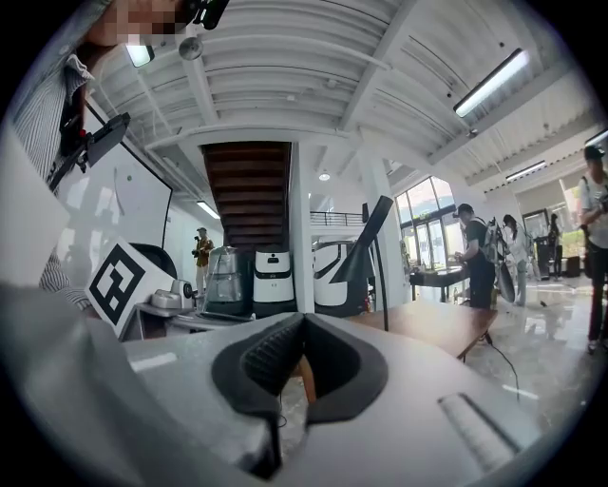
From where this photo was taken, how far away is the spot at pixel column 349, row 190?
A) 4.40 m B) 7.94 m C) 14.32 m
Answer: B
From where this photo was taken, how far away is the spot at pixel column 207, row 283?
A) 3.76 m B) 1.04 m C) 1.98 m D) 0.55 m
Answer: C
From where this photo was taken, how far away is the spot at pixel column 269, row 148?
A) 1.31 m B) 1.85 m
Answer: B
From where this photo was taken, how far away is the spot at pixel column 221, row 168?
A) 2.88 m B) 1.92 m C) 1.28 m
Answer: B
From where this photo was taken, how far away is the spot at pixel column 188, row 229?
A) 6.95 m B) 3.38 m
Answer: B
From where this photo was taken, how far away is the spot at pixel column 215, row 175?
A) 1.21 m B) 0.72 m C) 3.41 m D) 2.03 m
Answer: D
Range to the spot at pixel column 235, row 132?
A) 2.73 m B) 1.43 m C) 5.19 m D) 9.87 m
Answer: B
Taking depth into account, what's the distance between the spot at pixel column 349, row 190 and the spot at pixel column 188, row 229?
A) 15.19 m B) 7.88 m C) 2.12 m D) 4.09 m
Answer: B
